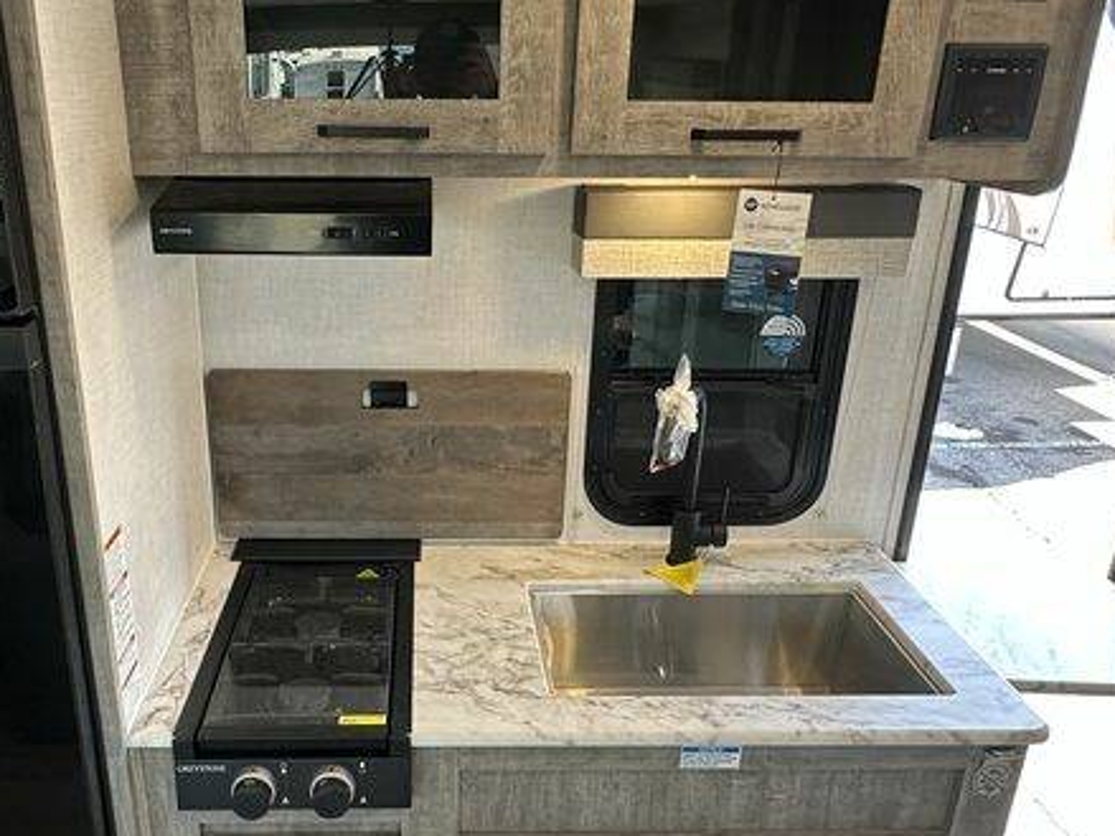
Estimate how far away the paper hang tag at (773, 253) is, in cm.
171.0
